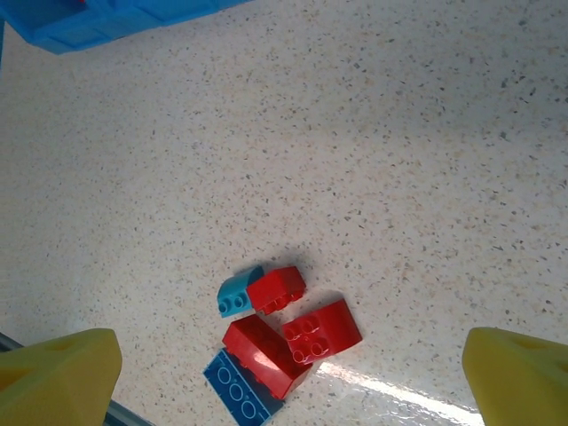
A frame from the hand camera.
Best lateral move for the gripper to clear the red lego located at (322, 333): left.
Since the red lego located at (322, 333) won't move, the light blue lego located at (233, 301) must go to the right in the image to meet it.
